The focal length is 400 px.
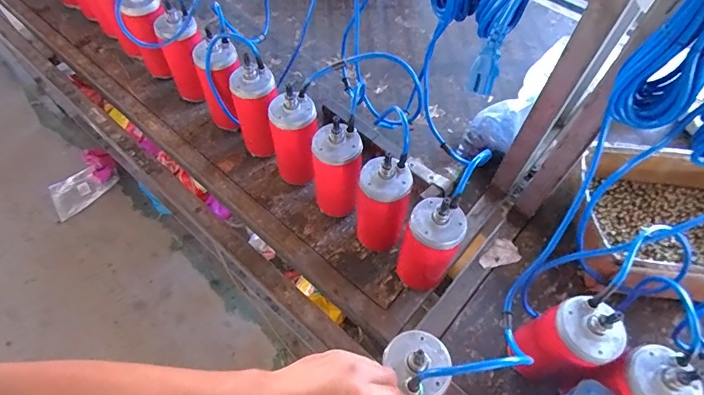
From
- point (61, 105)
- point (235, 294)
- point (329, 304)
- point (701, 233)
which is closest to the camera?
point (701, 233)

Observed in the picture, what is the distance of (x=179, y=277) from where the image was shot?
1486 millimetres

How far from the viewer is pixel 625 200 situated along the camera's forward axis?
73.8 cm

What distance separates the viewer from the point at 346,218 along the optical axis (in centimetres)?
72.3

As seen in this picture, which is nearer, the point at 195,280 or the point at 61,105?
the point at 195,280

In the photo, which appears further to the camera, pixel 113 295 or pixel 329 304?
pixel 113 295

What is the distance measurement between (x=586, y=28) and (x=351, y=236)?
447 millimetres

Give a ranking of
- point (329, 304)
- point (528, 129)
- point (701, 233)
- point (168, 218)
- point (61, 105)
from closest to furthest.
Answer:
point (528, 129), point (701, 233), point (329, 304), point (168, 218), point (61, 105)

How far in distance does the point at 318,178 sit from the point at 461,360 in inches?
14.13

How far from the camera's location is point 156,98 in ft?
2.876

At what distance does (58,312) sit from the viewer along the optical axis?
1434mm

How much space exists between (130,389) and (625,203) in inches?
31.81

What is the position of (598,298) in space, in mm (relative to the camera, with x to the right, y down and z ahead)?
(284, 117, 463)

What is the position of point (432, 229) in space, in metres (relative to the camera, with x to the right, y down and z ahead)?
(0.105, 0.042, 0.522)

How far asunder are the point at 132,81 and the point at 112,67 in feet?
0.224

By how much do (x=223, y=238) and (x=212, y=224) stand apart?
0.034m

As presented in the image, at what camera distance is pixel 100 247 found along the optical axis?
1.532 m

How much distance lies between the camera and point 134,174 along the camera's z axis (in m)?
1.492

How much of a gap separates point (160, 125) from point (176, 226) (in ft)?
2.749

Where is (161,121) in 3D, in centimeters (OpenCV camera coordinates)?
(-39.1, -15.7, 82.5)

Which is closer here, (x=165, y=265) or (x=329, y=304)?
(x=329, y=304)

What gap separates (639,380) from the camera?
1.428 feet

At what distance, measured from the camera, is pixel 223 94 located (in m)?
0.734
